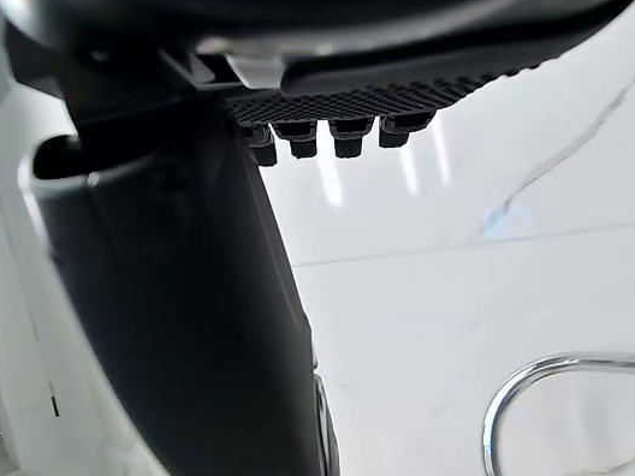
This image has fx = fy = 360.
**Which is nearer to us in this shot, pixel <456, 334> or pixel <373, 373>?**
Pixel <456, 334>

**the depth at pixel <245, 392> (cm)?**
Roughly 6.3 centimeters

**Estimate how far from the lens pixel <247, 111> is. Measure in cm.**
Roughly 7.6 centimeters

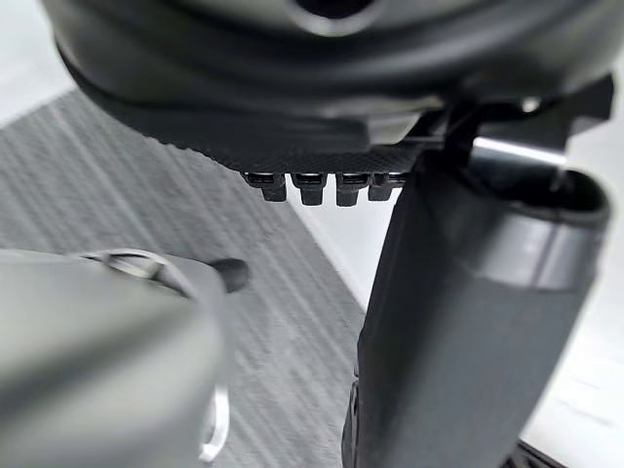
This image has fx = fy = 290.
**Which is nearer to us in this shot, pixel <75, 351> or pixel <388, 263>?**
Pixel <388, 263>

**the depth at pixel <92, 58> (cm)?**
Roughly 4.6 centimeters

**Estimate how far from the lens pixel <207, 258> is. Measure in cm.**
Roughly 59.4 centimeters

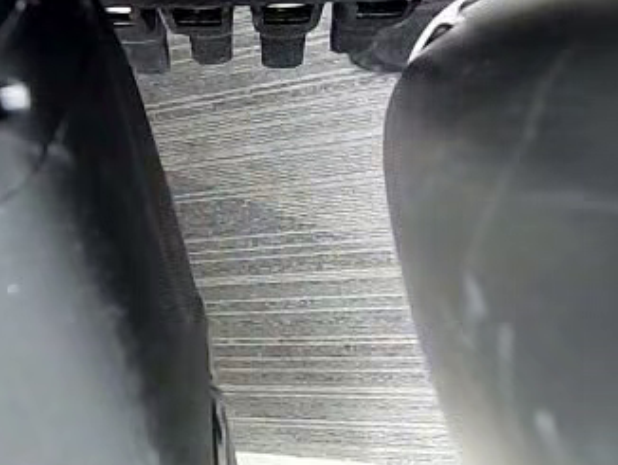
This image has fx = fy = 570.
**Which is nearer to us in this shot, pixel <150, 342> or pixel <389, 319>?**
Pixel <150, 342>

**the depth at pixel <103, 139> (cm)?**
Roughly 6.1 centimeters

**Estimate how far from the lens pixel <292, 198> is. Measure in cm.**
Roughly 68.2 centimeters

